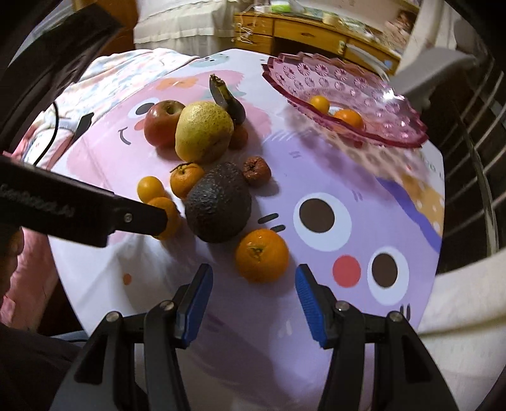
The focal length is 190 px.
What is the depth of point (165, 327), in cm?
6.3
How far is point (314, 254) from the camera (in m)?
0.182
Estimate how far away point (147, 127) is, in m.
0.200
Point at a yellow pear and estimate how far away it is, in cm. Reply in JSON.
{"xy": [204, 129], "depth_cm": 16.6}
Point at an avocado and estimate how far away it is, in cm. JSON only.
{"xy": [218, 203], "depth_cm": 14.4}
